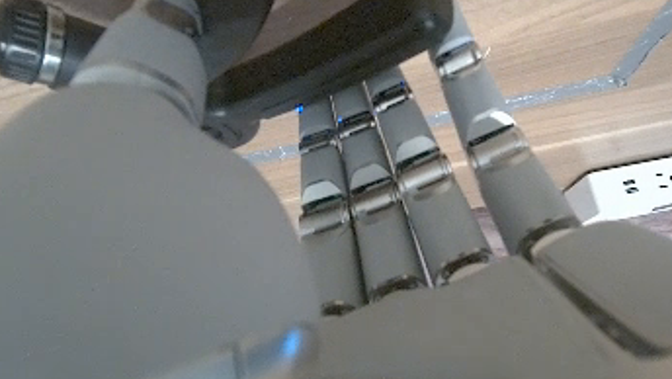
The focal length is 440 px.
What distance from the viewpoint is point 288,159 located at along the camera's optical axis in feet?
1.02

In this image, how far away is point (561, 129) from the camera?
34.0cm

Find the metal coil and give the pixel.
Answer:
[32,34]

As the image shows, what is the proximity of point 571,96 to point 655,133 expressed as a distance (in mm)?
158

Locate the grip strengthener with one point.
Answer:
(336, 34)

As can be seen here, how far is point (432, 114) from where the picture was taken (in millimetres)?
279

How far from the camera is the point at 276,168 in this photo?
324 mm

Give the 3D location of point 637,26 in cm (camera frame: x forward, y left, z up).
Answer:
(22.4, -16.2, 8.0)

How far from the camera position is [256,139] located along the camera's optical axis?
0.28m

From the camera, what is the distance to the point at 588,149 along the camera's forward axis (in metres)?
0.39

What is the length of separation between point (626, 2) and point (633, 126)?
0.19 m

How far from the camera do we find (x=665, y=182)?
1.452ft

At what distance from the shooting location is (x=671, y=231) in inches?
19.78

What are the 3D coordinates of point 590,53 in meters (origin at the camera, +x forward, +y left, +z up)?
(0.241, -0.146, 0.071)
